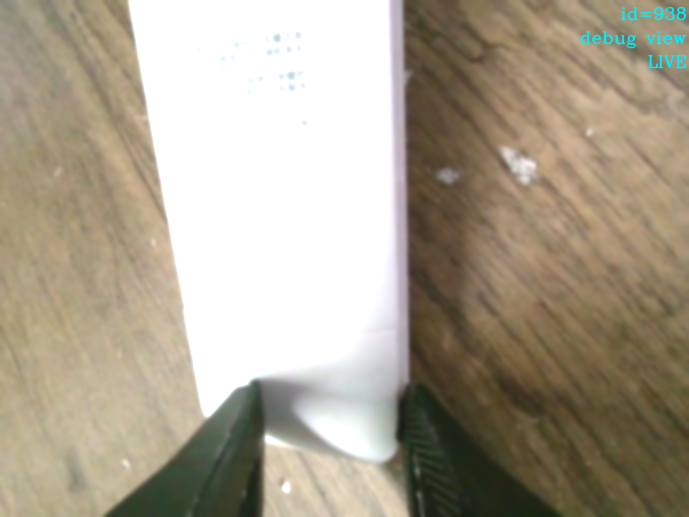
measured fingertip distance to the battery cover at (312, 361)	17 mm
